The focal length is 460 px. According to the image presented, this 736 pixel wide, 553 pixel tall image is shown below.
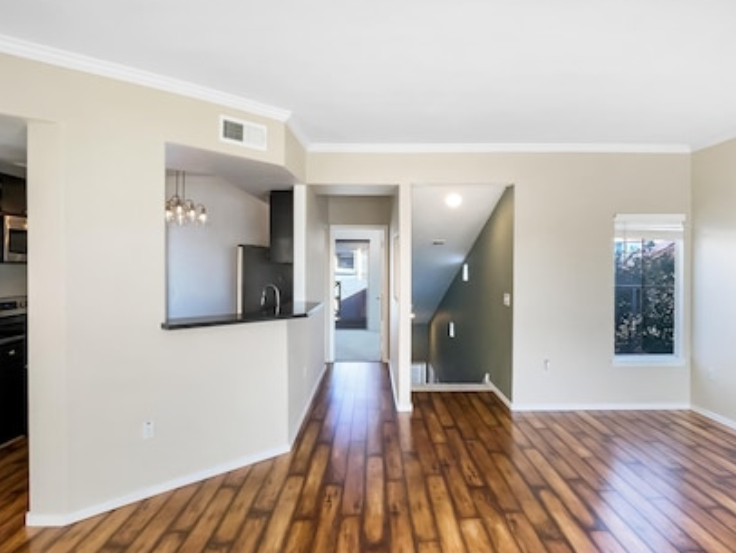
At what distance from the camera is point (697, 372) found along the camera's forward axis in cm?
450

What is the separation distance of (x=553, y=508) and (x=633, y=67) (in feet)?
8.75

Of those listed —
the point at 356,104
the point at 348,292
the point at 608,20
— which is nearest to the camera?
the point at 608,20

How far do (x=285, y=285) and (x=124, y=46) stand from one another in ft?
8.13

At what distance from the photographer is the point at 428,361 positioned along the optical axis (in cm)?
886

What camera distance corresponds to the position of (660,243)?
15.4 feet

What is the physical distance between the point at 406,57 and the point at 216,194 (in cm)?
309

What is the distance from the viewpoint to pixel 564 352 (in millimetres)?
4612

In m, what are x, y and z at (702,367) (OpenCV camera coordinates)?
(3.26, 0.88, 4.43)

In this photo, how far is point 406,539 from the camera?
2448mm

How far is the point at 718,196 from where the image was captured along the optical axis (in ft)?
13.7

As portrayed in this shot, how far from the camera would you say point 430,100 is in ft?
10.6

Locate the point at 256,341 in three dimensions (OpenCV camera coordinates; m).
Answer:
(-0.83, 0.48, 3.44)

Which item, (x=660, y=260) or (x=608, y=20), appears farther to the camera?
(x=660, y=260)

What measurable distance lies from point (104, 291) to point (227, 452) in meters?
1.40

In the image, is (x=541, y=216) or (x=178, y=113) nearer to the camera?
(x=178, y=113)

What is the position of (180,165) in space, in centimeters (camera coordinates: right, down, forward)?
(-145, -86, 355)

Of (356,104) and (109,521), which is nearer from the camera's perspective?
(109,521)

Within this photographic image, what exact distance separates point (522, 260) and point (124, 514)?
12.6 feet

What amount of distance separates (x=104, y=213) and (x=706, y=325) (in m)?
5.15

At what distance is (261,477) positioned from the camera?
10.4 feet

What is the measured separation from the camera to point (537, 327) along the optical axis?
4.61m

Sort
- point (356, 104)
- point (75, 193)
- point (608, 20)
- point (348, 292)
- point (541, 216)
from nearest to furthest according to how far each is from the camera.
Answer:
1. point (608, 20)
2. point (75, 193)
3. point (356, 104)
4. point (541, 216)
5. point (348, 292)
